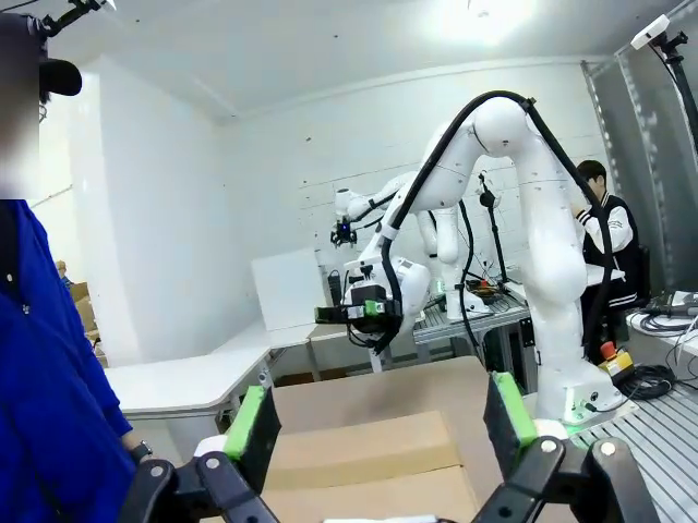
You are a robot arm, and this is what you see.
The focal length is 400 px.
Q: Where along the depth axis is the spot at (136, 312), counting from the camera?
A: 180 centimetres.
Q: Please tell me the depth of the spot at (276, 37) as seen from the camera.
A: 212 centimetres.
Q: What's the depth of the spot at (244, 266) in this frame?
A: 327 centimetres.
